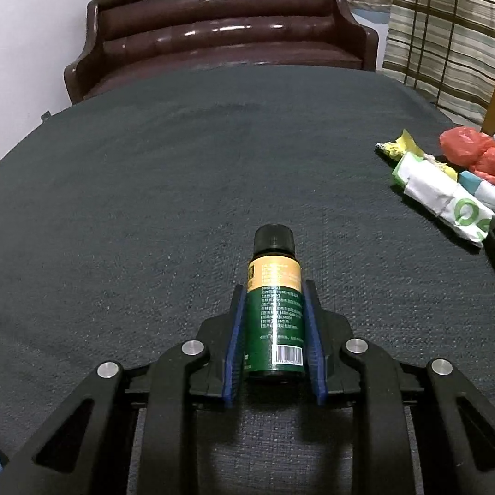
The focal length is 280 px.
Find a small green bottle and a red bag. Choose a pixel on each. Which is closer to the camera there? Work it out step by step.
Small green bottle: at (275, 330), depth ≈ 9.5 cm
Red bag: at (462, 145), depth ≈ 19.5 cm
Depths: 9.5 < 19.5
Closer to the camera: small green bottle
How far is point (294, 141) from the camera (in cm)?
24.5
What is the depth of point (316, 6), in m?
1.528
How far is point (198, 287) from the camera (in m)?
0.142
